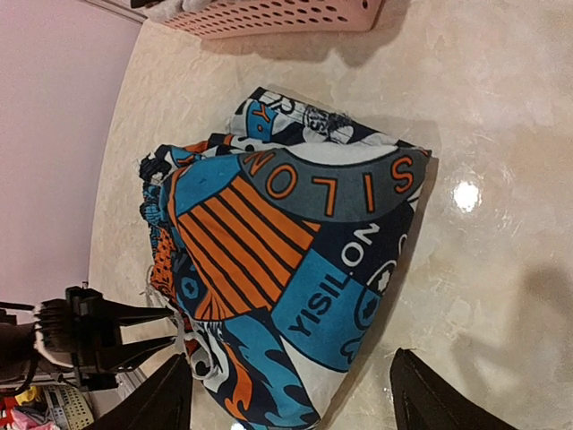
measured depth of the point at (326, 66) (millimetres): 238
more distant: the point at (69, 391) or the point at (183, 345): point at (69, 391)
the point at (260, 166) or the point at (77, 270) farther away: point at (77, 270)
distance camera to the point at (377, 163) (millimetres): 148
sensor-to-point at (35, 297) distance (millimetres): 572
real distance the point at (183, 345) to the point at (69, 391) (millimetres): 788
